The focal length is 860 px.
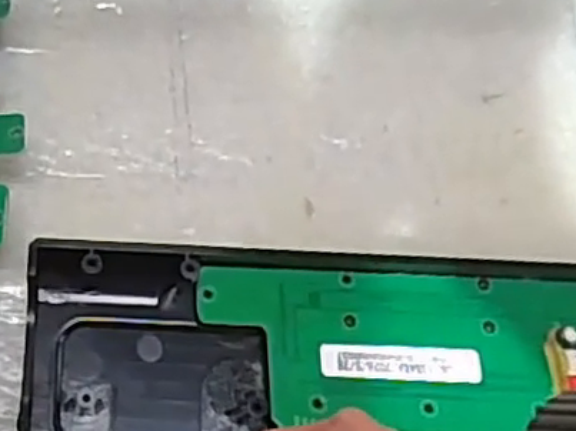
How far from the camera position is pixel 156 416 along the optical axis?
0.891 feet

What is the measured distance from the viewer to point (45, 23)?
0.313m

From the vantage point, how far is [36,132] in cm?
29.5

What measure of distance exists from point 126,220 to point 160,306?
3.2 cm

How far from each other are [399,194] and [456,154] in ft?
0.089

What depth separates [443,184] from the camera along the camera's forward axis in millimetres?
326

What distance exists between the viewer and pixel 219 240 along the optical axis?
0.974 ft

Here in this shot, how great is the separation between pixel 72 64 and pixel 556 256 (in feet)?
0.591

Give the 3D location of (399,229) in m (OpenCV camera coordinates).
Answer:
(0.035, 0.005, 0.315)

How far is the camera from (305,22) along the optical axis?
0.334 m

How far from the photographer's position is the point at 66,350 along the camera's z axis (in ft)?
0.879

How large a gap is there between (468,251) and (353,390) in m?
0.068

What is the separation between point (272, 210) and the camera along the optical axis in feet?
1.005

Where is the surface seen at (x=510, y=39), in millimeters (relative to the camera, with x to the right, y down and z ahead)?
(78, -65, 352)

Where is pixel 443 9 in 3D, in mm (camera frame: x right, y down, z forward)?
(55, -77, 349)

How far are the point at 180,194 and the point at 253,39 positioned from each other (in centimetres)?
6.8

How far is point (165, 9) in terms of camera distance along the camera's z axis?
0.325m
